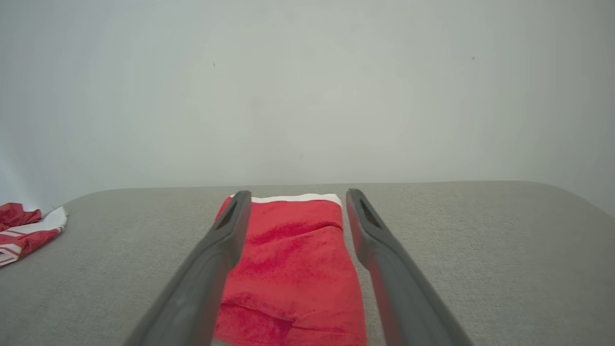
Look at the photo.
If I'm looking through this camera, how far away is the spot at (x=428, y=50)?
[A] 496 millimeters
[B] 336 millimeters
[A] 496 millimeters

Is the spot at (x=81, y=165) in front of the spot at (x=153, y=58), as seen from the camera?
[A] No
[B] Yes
[A] No

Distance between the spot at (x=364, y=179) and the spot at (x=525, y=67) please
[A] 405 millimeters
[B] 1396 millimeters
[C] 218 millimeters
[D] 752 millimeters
[A] 405 millimeters

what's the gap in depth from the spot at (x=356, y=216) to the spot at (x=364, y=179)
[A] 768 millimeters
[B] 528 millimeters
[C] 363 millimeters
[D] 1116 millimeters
[B] 528 millimeters

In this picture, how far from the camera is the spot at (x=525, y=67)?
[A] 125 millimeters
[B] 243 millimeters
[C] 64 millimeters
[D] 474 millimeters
[D] 474 millimeters

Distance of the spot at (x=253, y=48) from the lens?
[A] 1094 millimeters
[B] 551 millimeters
[B] 551 millimeters

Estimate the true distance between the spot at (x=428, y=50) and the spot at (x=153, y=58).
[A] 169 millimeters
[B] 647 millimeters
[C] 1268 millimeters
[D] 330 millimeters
[B] 647 millimeters

